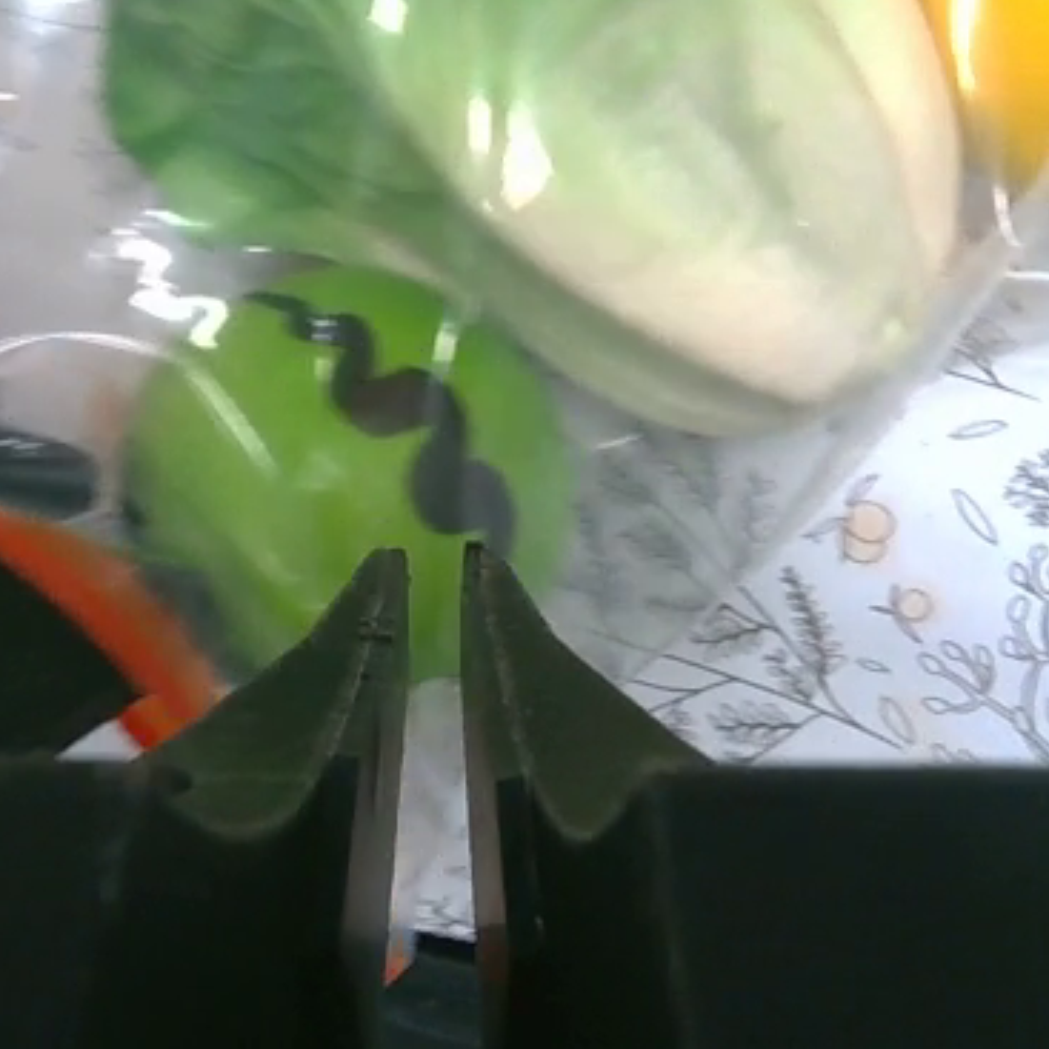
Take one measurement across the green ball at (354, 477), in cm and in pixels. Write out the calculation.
Physical size ≈ 6.5 cm
Edge pixels: (214, 594), (514, 345)
Size in pixels = √((514 − 214)² + (594 − 345)²) = 390 px
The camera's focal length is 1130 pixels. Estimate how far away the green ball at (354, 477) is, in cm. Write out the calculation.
Depth = focal length × physical size / size in pixels = 1130 × 6.5 / 390 = 18.8 cm
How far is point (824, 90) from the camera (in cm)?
16.8
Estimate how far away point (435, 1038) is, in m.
0.268
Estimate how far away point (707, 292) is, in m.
0.173
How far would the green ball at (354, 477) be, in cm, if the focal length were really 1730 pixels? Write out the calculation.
Depth = focal length × physical size / size in pixels = 1730 × 6.5 / 390 = 28.8 cm
